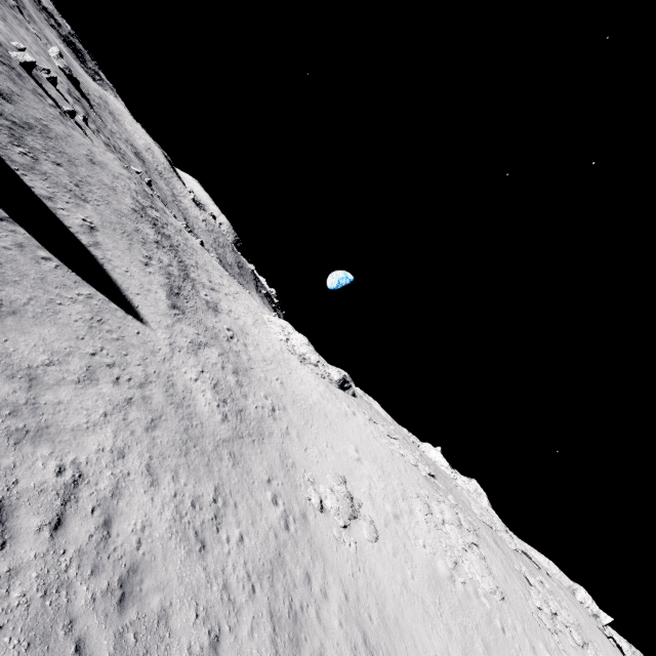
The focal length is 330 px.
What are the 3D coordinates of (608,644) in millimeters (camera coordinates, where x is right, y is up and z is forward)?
(25093, -28304, 29359)

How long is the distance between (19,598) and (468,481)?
4672 centimetres

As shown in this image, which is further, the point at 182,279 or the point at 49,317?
the point at 182,279

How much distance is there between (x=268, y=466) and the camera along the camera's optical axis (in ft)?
54.1

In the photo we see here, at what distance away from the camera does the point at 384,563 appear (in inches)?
693

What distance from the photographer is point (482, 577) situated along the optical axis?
22203 mm

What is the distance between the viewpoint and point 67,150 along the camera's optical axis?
22578mm

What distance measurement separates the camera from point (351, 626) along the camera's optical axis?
1241 cm

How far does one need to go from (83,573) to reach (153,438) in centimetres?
504

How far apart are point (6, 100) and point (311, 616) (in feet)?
98.7

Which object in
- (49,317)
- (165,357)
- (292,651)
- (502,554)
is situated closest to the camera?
(292,651)

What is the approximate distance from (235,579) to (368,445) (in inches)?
832

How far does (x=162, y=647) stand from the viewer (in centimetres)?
673

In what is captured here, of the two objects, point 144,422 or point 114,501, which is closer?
point 114,501

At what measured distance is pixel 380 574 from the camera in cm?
1666

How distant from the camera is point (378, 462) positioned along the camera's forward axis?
1090 inches

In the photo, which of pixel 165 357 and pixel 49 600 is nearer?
pixel 49 600

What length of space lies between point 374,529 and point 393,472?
933 cm

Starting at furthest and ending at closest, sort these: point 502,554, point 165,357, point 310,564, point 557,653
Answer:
1. point 502,554
2. point 557,653
3. point 165,357
4. point 310,564

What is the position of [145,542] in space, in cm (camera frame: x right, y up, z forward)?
(-455, -534, 816)

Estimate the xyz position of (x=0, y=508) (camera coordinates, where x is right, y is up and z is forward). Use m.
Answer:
(-6.15, -3.40, 6.16)

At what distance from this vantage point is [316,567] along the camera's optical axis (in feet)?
44.2

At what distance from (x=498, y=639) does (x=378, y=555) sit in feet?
29.5
